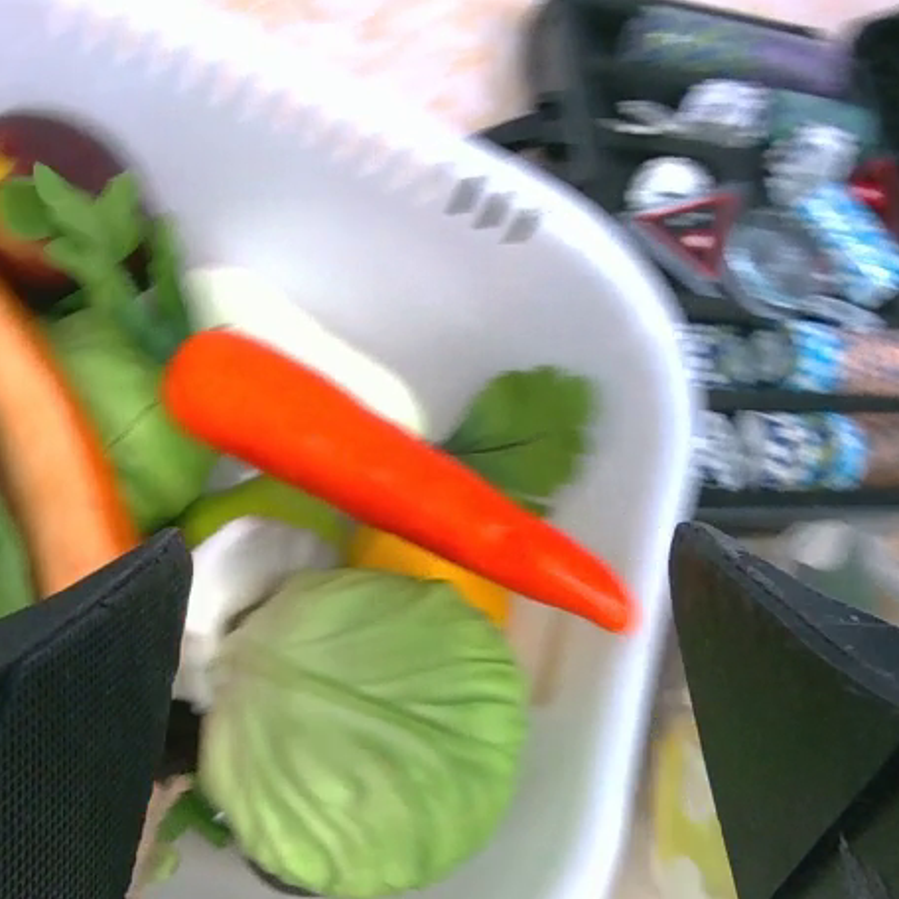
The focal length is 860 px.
If we cropped this photo down to only its left half, would the carrot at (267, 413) still be in it?
yes

As a diptych made by cutting this image in two, which panel omits the carrot, right or left?
right

